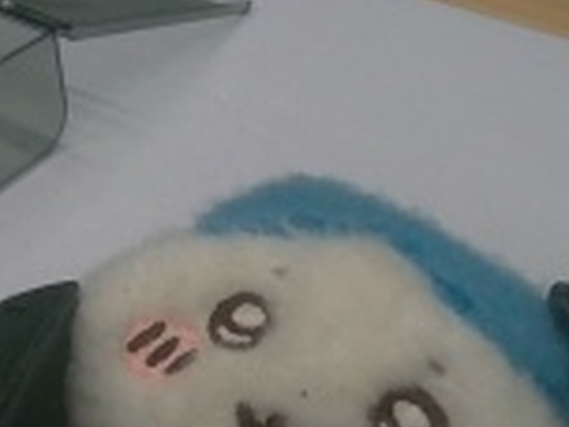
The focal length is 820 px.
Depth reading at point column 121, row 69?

Close to 35.3 cm.

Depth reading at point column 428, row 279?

Close to 7.9 cm.

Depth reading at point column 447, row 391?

Close to 7.2 cm.

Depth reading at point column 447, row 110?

Close to 34.2 cm.

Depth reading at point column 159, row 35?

Close to 37.8 cm.

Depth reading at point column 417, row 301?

Close to 7.7 cm.

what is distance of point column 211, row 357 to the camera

Its depth is about 7.5 cm.

